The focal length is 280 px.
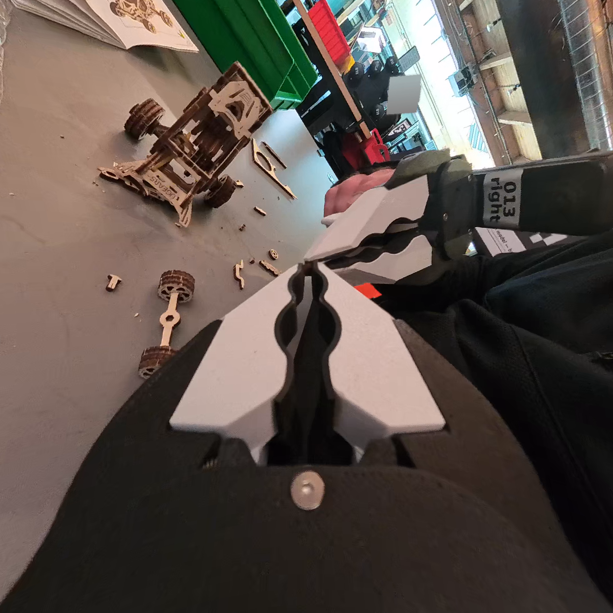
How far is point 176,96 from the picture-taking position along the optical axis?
299mm

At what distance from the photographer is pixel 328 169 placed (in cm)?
75.6

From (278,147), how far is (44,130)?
390 millimetres

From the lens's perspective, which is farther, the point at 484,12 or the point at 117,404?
the point at 484,12

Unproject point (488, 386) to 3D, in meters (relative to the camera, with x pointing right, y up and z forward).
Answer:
(0.152, -0.066, 0.234)

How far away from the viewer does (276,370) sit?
3.04 inches

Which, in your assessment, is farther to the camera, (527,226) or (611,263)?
(611,263)

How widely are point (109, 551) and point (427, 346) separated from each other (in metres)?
0.08

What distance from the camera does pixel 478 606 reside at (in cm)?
3.9

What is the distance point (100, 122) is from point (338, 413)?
26.5 centimetres

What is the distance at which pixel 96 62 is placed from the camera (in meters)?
0.22

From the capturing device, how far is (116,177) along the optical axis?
0.19m

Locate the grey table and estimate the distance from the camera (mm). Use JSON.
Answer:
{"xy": [39, 286], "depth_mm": 139}

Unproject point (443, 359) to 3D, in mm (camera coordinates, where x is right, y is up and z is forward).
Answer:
(39, -15, 80)

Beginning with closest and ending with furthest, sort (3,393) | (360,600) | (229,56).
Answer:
1. (360,600)
2. (3,393)
3. (229,56)

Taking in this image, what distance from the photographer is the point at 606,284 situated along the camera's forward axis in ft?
0.83

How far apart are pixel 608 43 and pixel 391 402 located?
4520 mm

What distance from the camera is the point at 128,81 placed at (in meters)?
0.24
